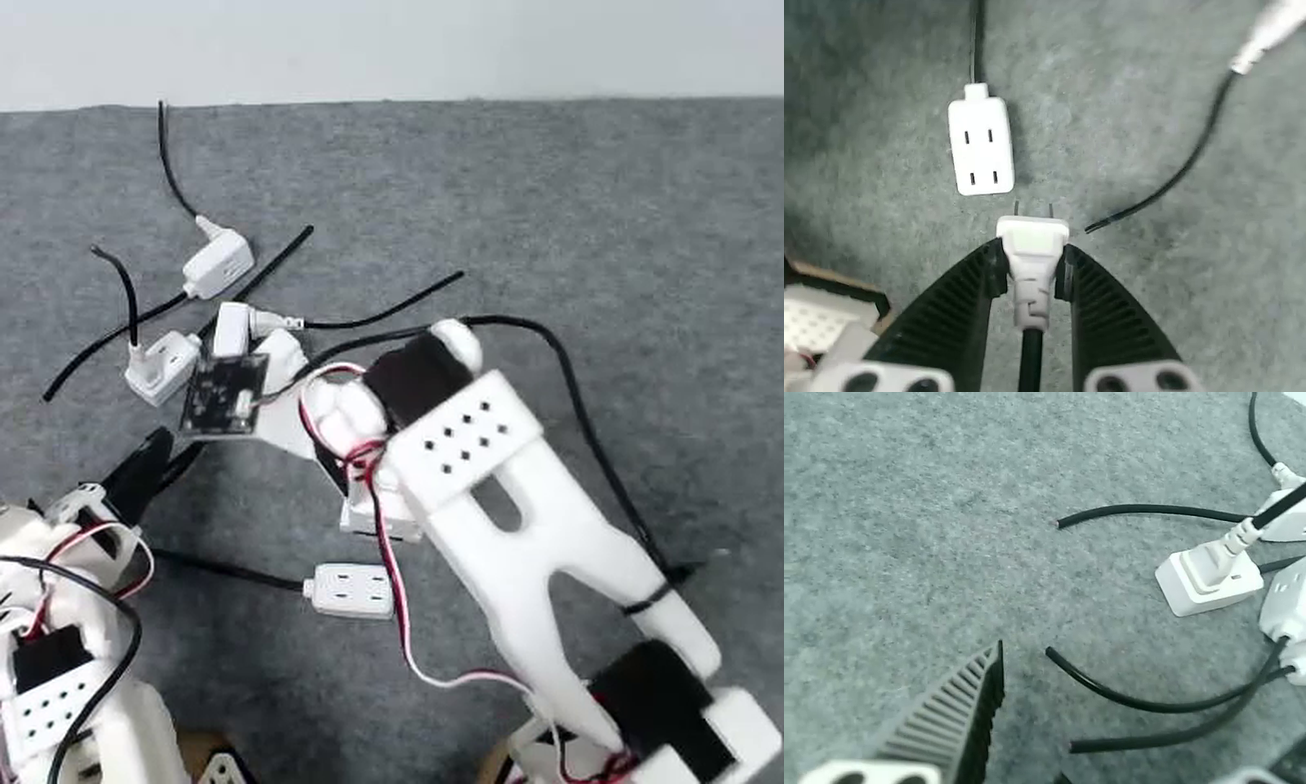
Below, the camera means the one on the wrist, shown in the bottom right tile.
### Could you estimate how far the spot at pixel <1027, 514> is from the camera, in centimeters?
20.5 cm

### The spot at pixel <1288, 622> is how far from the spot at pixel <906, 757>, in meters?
0.183 m

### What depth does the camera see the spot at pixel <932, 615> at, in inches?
6.5 in

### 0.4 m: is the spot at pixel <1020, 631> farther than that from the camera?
No

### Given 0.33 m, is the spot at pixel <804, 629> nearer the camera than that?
Yes

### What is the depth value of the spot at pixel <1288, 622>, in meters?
0.182 m

